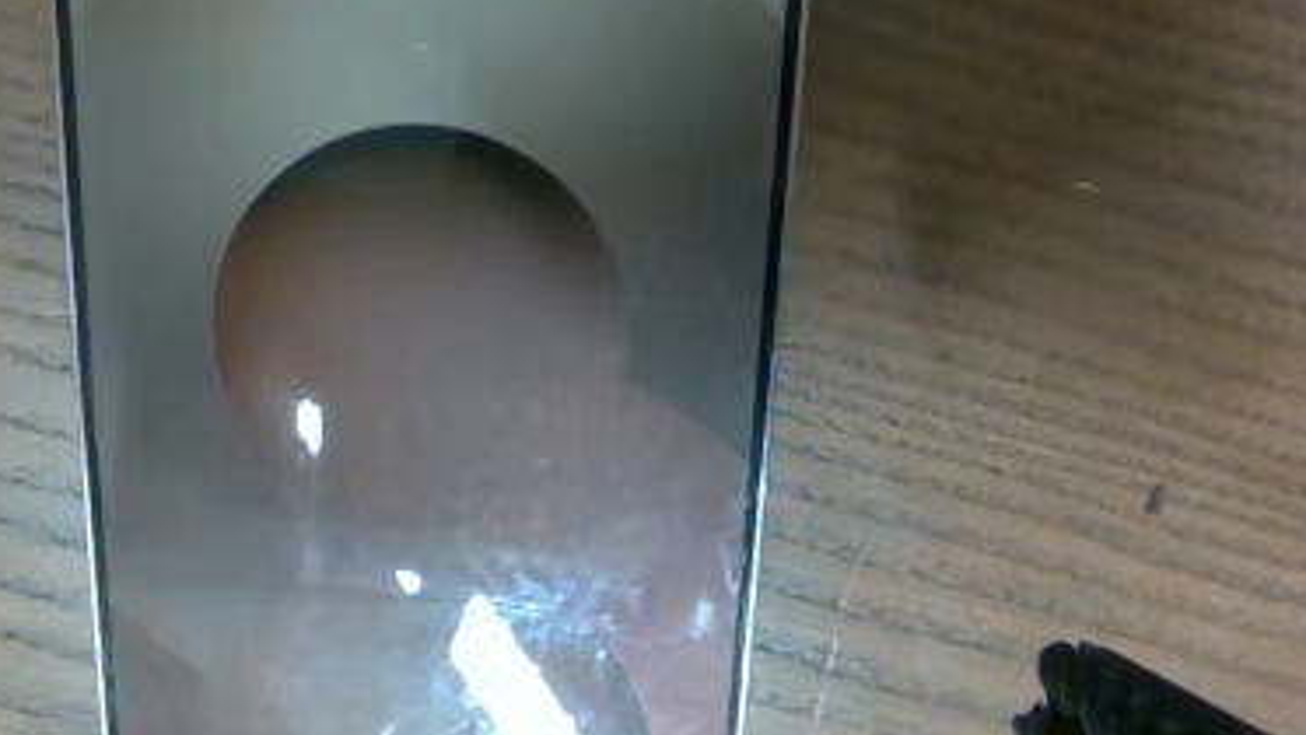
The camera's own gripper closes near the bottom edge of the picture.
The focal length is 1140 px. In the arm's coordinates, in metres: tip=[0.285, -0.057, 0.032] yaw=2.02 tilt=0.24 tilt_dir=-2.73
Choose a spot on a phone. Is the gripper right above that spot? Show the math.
Phone: at (432, 43)
Going straight down, the gripper lands at: (482, 536)
Gap right in the picture ≈ -0.006 m
Gap up in the picture ≈ 0.055 m
Picture right, in the arm's axes = (cos(yaw), sin(yaw)) = (cos(2.02), sin(2.02)) = (-0.434, 0.901)
Picture up, in the arm's axes = (-sin(yaw), cos(yaw)) = (-0.901, -0.434)
Move = gap right * picture right + gap up * picture up = -0.006 * (-0.434, 0.901) + 0.055 * (-0.901, -0.434) = (-0.047, -0.029) m
Goal = tip + move = (0.285, -0.057) + (-0.047, -0.029) = (0.238, -0.086) m
Length of the move = sqrt((-0.047)^2 + (-0.029)^2) = 0.055 m
Lined up (within 0.02 m)? 0.055 >= 0.02, so no
